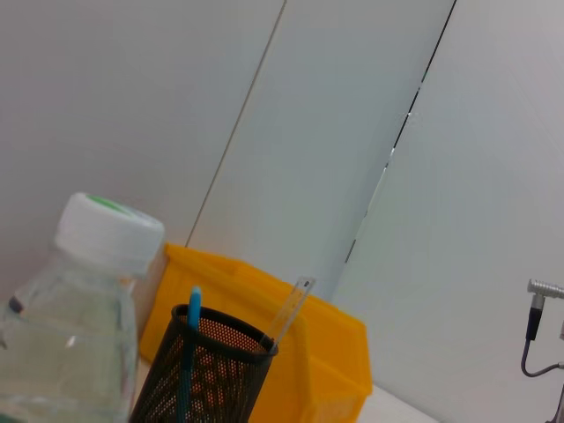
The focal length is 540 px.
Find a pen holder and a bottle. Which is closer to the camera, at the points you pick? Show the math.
Pen holder: at (212, 374), depth ~ 34.8 cm
Bottle: at (75, 335), depth ~ 16.3 cm
Depths: 16.3 < 34.8
Closer: bottle
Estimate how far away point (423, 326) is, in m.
0.845
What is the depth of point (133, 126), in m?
0.473
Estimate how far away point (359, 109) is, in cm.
78.7
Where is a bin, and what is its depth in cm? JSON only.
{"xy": [330, 370], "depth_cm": 56.6}
